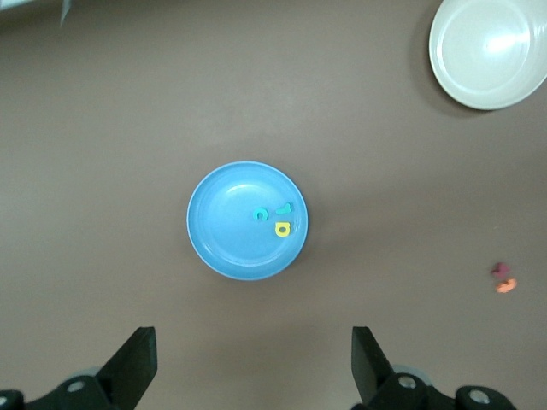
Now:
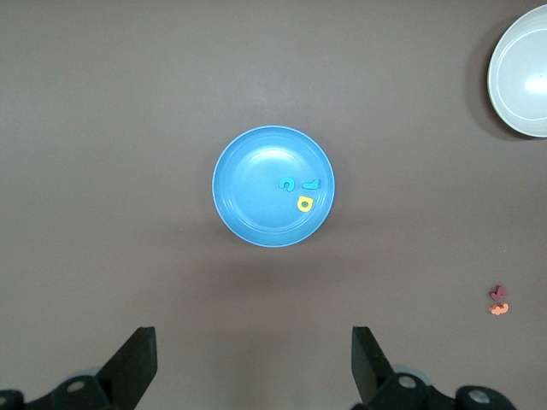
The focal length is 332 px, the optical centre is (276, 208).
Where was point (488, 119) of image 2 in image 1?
[444, 101]
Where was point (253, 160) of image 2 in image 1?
[222, 199]
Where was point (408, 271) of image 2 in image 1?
[402, 269]
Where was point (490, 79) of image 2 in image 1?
[433, 63]
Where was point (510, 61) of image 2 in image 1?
[451, 40]
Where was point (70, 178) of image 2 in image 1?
[58, 257]
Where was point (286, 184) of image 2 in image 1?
[259, 214]
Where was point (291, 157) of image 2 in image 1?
[257, 187]
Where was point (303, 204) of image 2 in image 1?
[281, 230]
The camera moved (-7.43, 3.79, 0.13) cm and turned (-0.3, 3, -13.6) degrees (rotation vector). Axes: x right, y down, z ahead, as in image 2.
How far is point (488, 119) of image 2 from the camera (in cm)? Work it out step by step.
Match in image 1: (444, 101)
Lens distortion: small
With the camera's turn undone = (444, 101) rotated by (0.3, -3, 13.6) degrees = (443, 141)
Disparity in x = 443 - 488 = -45 px
Pixels from centre = 443 - 276 = 167 px
Depth = (focal length * move right - pixels from centre * move ahead) / disparity = (332 * (-7.43) - 167 * 0.13) / (-45) = (-2466.76 - 21.71) / (-45) = -2488.47 / (-45) = 55.3 cm
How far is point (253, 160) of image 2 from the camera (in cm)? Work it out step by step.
Match in image 1: (222, 199)
Lens distortion: small
With the camera's turn undone = (222, 199) rotated by (0.3, -3, 13.6) degrees = (208, 183)
Disparity in x = 208 - 253 = -45 px
Pixels from centre = 208 - 276 = -68 px
Depth = (focal length * move right - pixels from centre * move ahead) / disparity = (332 * (-7.43) - (-68) * 0.13) / (-45) = (-2466.76 - (-8.84)) / (-45) = -2457.92 / (-45) = 54.6 cm
